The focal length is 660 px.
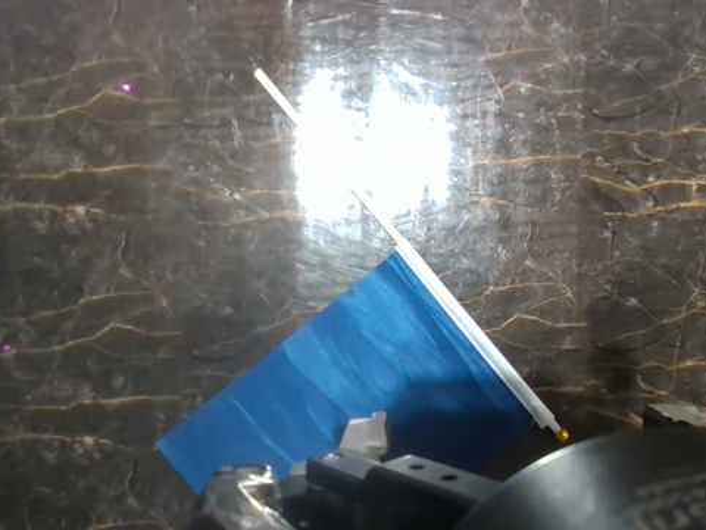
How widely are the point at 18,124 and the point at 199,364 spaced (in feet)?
0.622

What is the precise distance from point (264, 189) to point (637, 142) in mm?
238

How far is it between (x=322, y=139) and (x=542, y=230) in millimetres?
150

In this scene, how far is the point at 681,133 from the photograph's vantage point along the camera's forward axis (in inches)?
16.07

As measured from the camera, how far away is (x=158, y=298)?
0.434 meters

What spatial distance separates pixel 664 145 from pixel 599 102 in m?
0.049

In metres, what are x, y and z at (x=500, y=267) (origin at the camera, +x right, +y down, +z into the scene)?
(0.094, 0.001, 0.418)

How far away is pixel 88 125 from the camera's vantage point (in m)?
0.435

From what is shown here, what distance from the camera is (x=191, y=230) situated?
0.432m

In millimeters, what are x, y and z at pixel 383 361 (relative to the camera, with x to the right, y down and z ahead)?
(19, 62, 424)

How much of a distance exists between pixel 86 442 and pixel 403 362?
0.210 meters

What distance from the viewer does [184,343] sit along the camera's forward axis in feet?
1.422

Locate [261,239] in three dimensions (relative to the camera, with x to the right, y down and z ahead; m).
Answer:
(-0.058, -0.016, 0.429)

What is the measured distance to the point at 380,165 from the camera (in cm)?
42.2

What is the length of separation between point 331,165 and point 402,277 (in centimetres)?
8.4

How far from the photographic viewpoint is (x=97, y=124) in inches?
17.10

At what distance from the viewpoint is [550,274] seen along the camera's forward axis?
41.5 centimetres

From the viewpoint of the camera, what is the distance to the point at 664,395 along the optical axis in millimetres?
412
